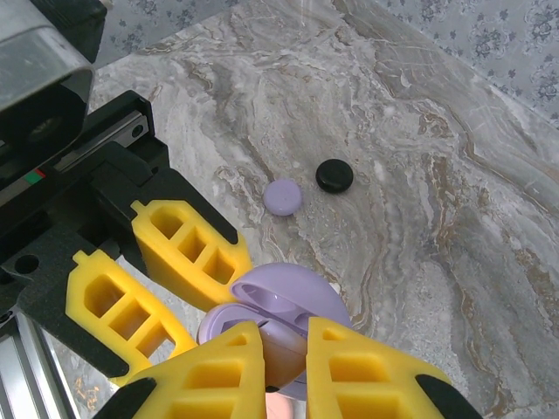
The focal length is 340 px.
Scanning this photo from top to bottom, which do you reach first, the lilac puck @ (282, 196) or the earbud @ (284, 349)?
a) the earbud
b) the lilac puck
b) the lilac puck
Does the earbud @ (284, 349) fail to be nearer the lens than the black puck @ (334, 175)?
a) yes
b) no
b) no
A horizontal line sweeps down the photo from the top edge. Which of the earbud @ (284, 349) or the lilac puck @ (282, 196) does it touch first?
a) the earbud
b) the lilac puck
b) the lilac puck
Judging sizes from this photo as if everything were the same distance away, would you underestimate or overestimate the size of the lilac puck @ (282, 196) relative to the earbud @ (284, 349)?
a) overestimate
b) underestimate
b) underestimate
